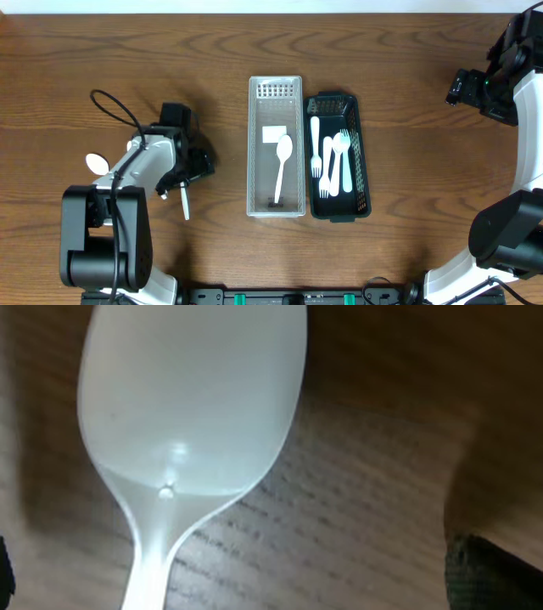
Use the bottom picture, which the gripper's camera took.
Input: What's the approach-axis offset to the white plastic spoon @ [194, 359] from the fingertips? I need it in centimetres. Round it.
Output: 1 centimetre
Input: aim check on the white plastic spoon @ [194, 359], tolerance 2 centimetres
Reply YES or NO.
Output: NO
